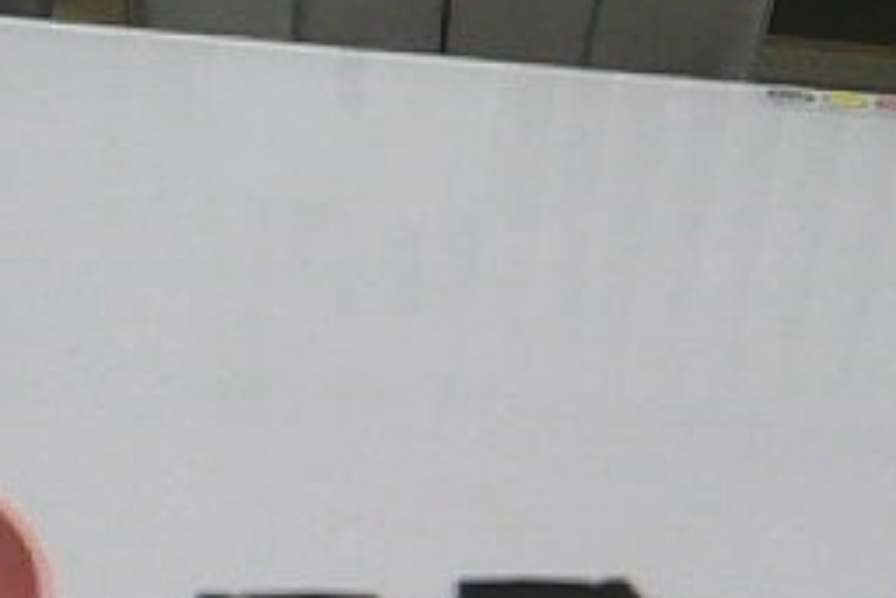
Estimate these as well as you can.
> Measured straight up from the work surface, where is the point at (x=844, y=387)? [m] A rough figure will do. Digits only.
0.00
